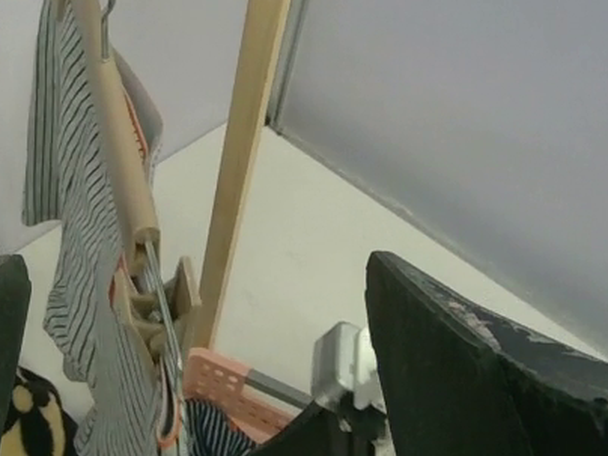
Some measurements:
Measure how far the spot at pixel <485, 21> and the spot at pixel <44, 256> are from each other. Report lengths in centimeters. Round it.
60 cm
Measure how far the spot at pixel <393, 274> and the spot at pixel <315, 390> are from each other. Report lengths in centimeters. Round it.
23 cm
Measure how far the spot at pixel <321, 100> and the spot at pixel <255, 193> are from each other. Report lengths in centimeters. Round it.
20 cm
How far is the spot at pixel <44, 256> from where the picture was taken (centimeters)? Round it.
I'd say 77 cm.
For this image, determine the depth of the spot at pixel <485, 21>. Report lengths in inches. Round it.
Roughly 31 in from the viewpoint.
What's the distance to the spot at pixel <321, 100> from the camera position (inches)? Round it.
Estimated at 40 in.
